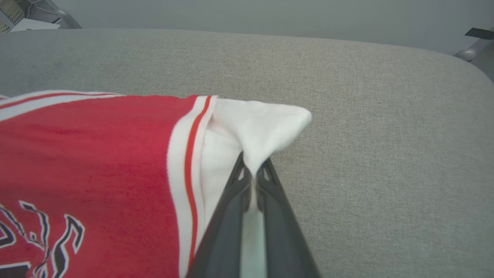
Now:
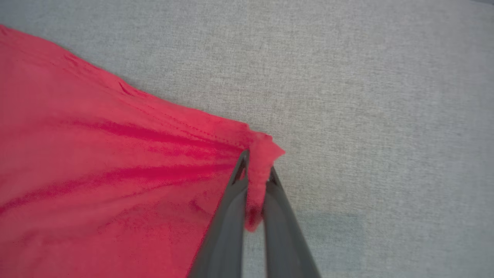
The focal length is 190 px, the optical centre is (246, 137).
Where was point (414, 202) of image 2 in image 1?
[354, 141]
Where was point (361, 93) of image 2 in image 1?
[313, 82]
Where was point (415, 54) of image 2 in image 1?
[346, 64]
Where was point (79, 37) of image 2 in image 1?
[152, 55]
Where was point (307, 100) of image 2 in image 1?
[280, 84]
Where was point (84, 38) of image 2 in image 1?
[155, 55]
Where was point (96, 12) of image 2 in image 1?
[164, 45]
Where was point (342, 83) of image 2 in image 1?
[301, 77]
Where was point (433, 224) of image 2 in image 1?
[371, 156]
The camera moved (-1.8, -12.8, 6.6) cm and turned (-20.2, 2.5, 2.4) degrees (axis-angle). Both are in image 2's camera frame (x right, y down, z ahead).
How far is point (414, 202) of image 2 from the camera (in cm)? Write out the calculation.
Match in image 1: (354, 141)
Lens distortion: too large to triangulate
Estimated depth ~ 14.4 cm
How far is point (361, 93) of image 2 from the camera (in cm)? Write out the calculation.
Match in image 1: (313, 82)
Lens distortion: small
With the camera's turn undone = (313, 82) rotated by (20.2, -2.5, -2.4) degrees = (311, -4)
Parallax in y = -4 - 93 = -97 px
Pixels from centre = -4 - 137 = -141 px
Depth = (focal length * move down - pixels from centre * move ahead) / parallax = (190 * (-12.8) - (-141) * 6.6) / (-97) = (-2432 - (-930.6)) / (-97) = -1501.4 / (-97) = 15.5 cm
